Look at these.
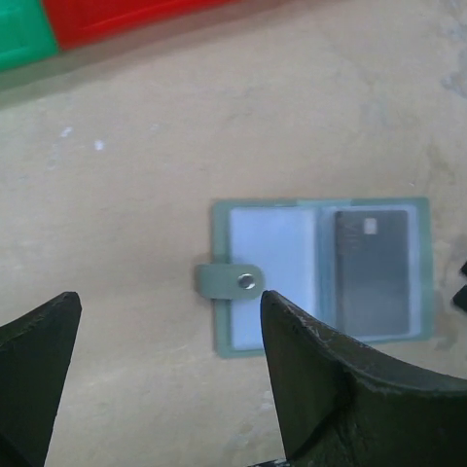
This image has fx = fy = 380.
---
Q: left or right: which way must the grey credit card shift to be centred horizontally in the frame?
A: left
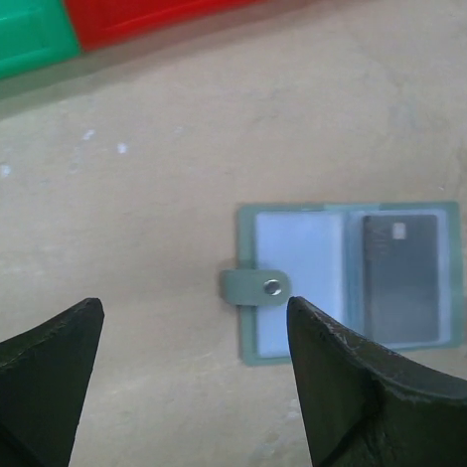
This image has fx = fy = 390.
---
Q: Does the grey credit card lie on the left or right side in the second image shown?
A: right
